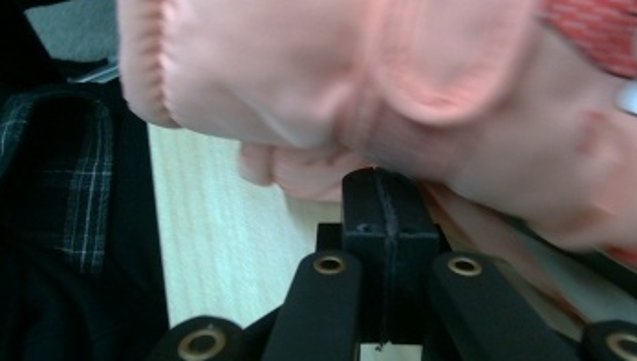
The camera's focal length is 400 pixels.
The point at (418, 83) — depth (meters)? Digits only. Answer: 0.072
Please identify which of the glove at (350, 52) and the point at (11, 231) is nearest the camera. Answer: glove at (350, 52)
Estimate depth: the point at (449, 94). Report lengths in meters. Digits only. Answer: 0.072
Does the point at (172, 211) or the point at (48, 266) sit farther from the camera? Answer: point at (48, 266)
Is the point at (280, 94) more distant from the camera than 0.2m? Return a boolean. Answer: false
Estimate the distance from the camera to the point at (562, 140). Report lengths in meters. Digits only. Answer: 0.072
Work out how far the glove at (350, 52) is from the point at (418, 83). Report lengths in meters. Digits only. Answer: 0.014
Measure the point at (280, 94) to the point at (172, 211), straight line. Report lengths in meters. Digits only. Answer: 0.094
